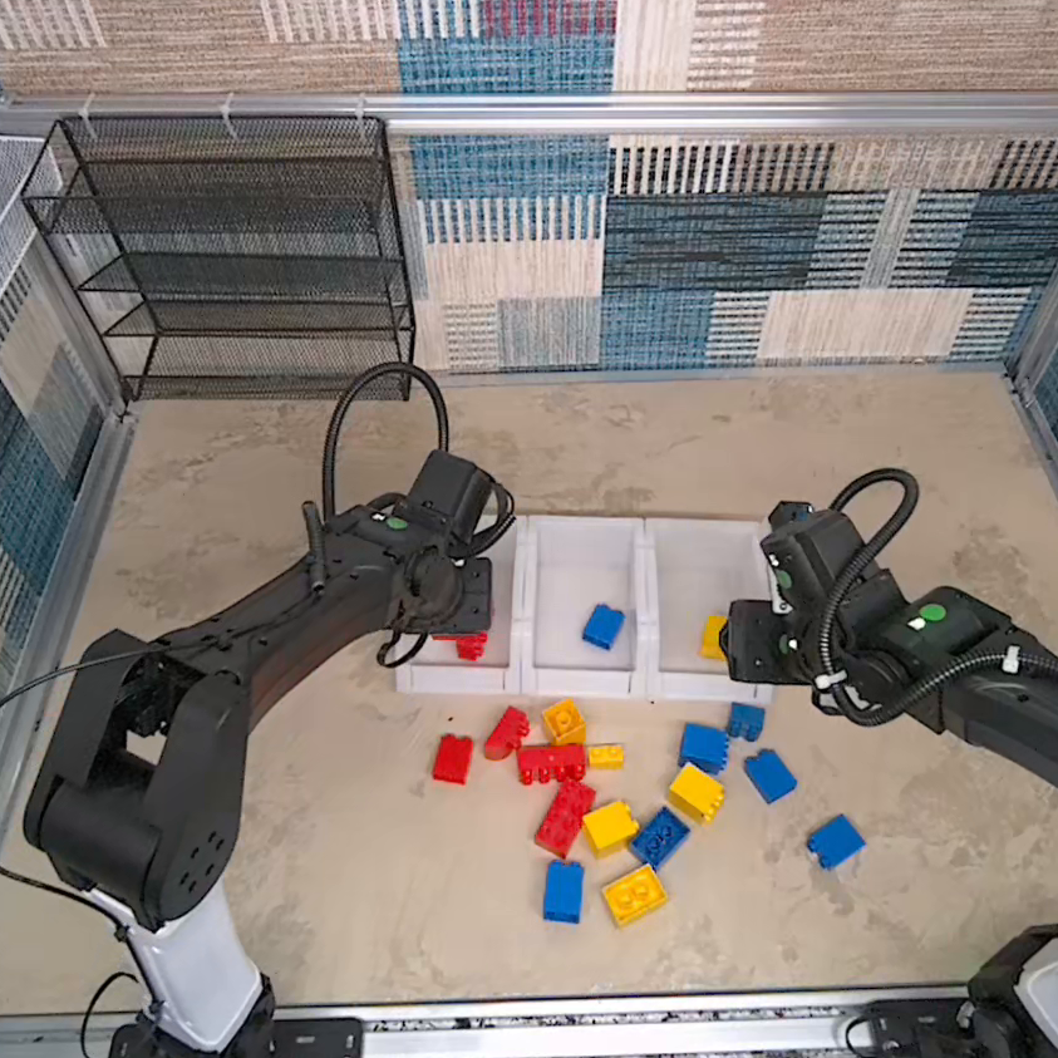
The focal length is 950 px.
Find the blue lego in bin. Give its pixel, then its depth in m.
(604, 624), 0.997 m
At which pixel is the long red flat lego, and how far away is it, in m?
(569, 761), 0.880 m
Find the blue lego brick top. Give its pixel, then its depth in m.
(744, 722), 0.907 m
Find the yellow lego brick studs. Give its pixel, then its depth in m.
(566, 726), 0.894 m
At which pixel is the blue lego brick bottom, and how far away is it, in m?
(663, 832), 0.853 m
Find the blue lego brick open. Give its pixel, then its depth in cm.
(708, 746), 90.9 cm
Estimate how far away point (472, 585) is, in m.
0.845
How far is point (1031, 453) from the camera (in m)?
1.144
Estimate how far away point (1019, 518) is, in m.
1.088
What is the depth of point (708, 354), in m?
1.259
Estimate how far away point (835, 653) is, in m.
0.621
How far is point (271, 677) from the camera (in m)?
0.540
